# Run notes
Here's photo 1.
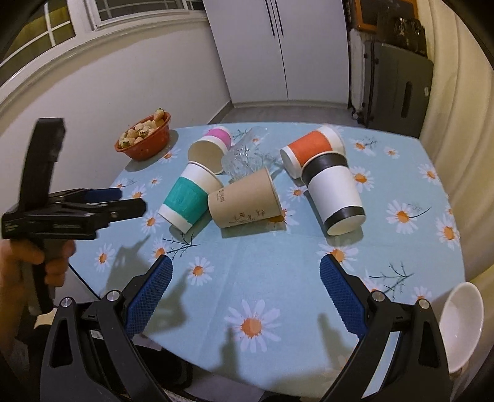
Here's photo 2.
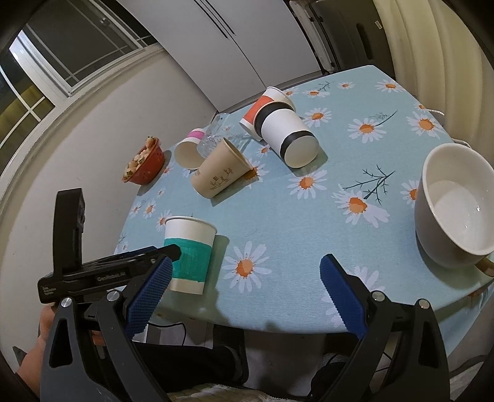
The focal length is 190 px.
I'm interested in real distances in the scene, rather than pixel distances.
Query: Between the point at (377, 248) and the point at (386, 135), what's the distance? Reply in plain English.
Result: I'd say 16.6 cm.
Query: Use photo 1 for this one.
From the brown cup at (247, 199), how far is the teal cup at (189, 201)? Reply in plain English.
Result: Around 8.5 cm.
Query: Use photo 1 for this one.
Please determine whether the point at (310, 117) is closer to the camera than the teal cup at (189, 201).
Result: No.
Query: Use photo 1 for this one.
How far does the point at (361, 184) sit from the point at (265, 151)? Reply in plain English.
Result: That's roughly 17.0 cm.
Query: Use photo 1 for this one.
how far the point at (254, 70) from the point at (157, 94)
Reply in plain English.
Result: It's about 84.8 cm.
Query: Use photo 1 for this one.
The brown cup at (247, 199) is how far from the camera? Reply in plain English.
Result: 23.2 cm from the camera.
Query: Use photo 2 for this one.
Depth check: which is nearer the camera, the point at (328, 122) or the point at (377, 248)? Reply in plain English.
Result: the point at (377, 248)
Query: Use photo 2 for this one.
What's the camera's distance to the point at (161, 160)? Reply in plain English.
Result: That's 56.3 cm.
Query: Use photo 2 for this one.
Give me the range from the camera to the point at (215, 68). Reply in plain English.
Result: About 127.5 cm from the camera.
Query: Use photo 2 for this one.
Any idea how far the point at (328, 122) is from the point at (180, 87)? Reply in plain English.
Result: 145.0 cm or so.
